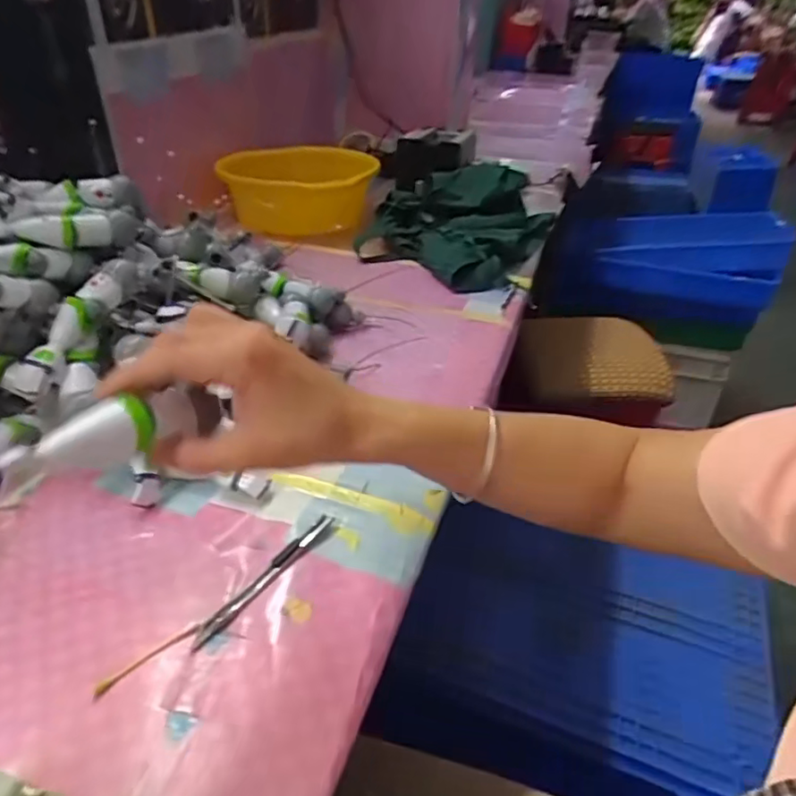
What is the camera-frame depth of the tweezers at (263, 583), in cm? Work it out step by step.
Edge pixels: (193, 643), (334, 517)
Physical size across the line of sight ≈ 13.9 cm
Size in pixels = √((334 − 193)² + (643 − 517)²) = 189 px
Focal length ≈ 590 px
Distance from the camera = focal length × physical size ÷ size in pixels = 590 × 13.9 ÷ 189 = 43.4 cm
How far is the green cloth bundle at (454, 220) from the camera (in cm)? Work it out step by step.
Edge pixels: (361, 231), (550, 230)
Physical size across the line of sight ≈ 32.3 cm
Size in pixels = √((550 − 361)² + (231 − 230)²) = 189 px
Distance from the camera = focal length × physical size ÷ size in pixels = 590 × 32.3 ÷ 189 = 100.8 cm
